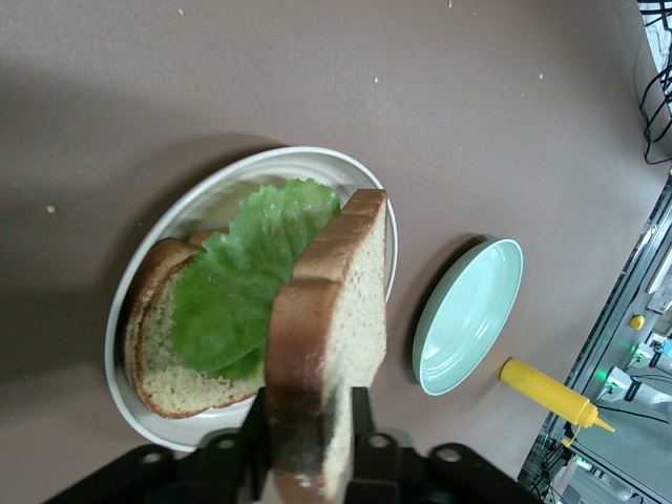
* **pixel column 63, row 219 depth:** 175 mm
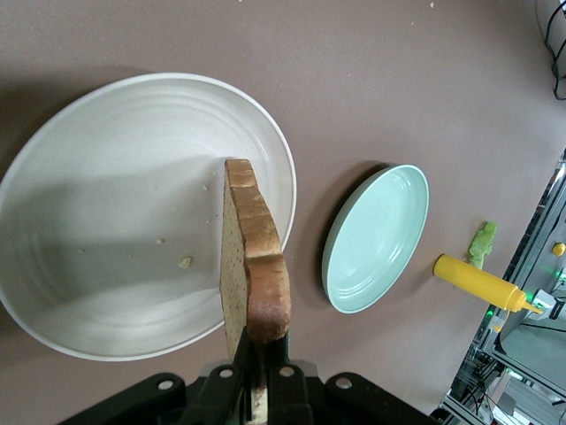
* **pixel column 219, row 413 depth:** 90 mm
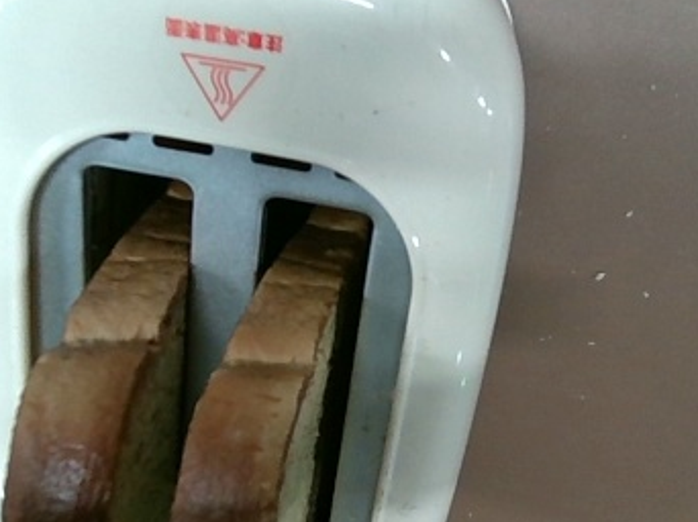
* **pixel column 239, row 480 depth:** 145 mm
